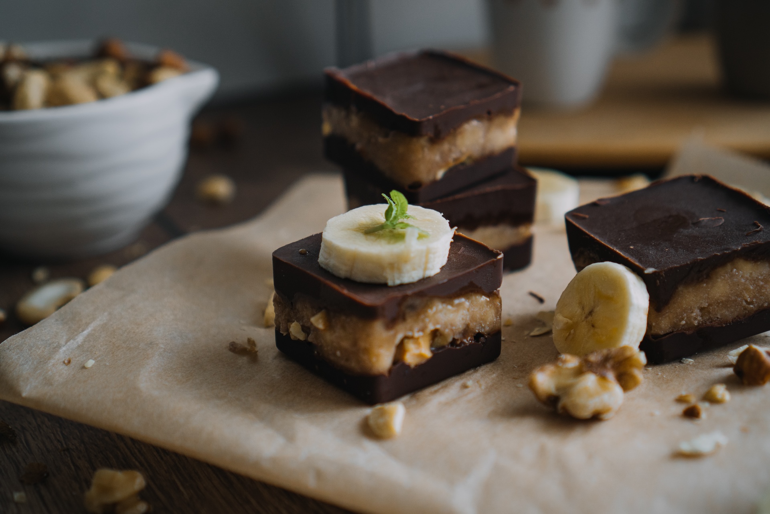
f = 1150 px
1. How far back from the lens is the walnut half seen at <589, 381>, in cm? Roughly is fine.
25
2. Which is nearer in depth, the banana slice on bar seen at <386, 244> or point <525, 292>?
banana slice on bar seen at <386, 244>
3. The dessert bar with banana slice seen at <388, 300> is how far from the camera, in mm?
246
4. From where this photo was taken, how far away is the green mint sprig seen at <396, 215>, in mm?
260
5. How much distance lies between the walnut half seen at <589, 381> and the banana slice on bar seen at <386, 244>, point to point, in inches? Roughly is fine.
2
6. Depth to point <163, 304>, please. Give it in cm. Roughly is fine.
29
